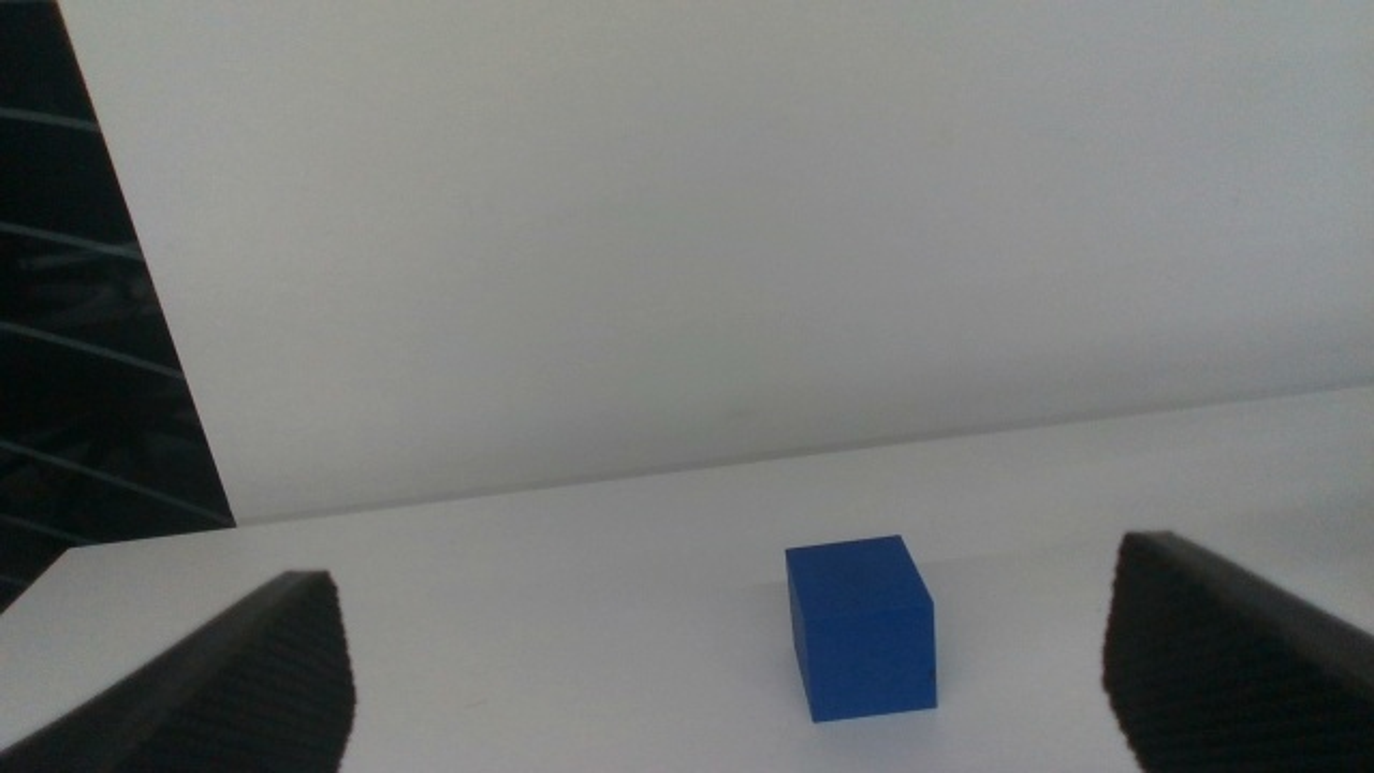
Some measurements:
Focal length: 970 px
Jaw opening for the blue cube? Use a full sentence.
The estimated width of the blue cube is 54 millimetres.
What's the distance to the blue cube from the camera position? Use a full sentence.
The camera's distance to the blue cube comes out to 371 millimetres.
